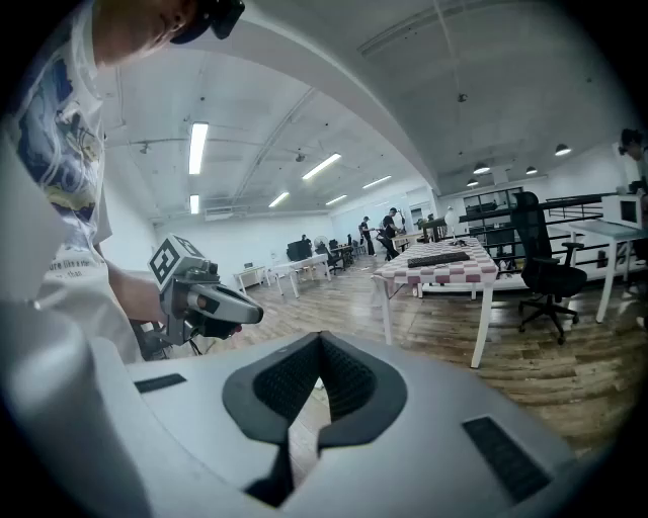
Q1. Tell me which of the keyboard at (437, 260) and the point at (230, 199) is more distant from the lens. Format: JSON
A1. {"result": "point at (230, 199)"}

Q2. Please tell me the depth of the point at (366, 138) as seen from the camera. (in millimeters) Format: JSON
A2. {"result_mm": 3212}

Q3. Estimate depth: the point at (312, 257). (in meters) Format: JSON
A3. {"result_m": 3.725}

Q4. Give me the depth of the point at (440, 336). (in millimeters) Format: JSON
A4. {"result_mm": 1162}

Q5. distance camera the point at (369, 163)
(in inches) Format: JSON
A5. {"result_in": 179.9}

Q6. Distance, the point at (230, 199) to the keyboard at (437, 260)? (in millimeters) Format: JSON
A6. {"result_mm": 5614}

